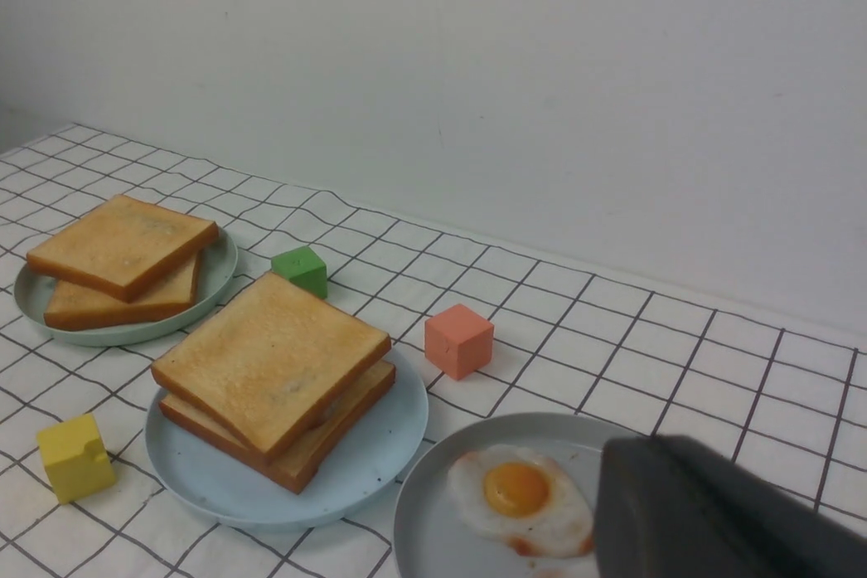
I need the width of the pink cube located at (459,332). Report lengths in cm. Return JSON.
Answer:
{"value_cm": 5.4}
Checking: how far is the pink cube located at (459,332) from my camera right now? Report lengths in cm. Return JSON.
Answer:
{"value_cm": 53.2}
